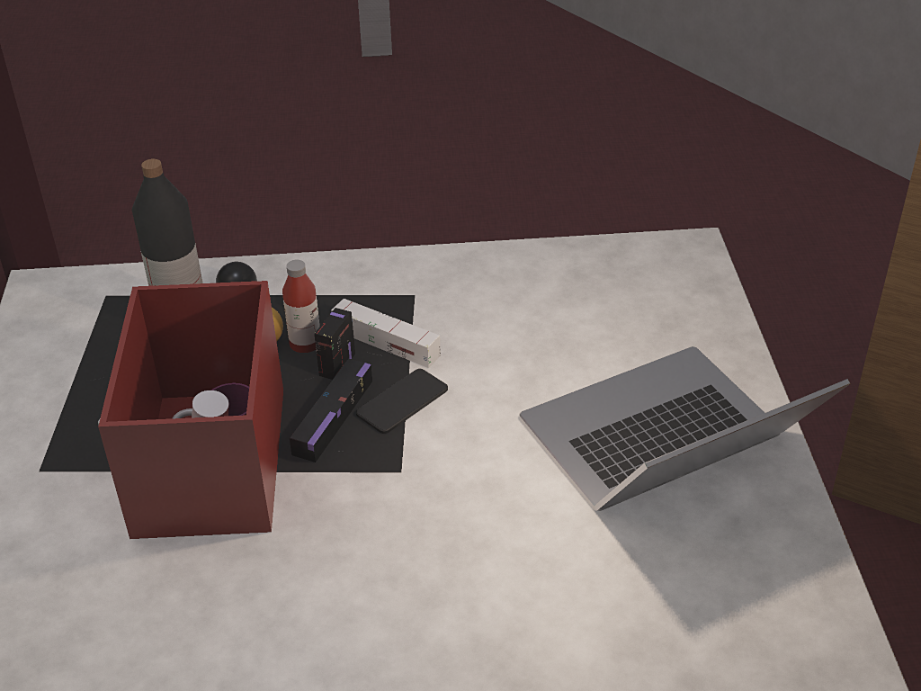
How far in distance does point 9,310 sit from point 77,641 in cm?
75.3

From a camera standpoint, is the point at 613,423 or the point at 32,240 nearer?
the point at 613,423

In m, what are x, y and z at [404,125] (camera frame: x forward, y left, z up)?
(4.094, 0.182, 0.713)

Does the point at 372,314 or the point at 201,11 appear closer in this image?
the point at 372,314

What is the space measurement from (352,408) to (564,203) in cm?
188.9

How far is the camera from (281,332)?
2087 mm

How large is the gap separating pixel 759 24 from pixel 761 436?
249.3 cm

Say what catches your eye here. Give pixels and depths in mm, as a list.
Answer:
- laptop (655, 426): 1928 mm
- bottle (165, 230): 1993 mm

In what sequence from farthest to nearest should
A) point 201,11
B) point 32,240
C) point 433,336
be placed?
point 201,11, point 32,240, point 433,336

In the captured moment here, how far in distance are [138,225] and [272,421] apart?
403 millimetres

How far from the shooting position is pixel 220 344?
1942 millimetres

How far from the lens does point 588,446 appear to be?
6.218ft

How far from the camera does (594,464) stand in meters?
1.87

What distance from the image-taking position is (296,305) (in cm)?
202.7

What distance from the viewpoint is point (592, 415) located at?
194.9 cm

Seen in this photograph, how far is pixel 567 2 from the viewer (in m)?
4.69

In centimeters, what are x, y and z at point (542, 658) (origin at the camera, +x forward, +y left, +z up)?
(162.2, -10.6, -40.1)

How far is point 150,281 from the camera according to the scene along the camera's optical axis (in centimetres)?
207.1
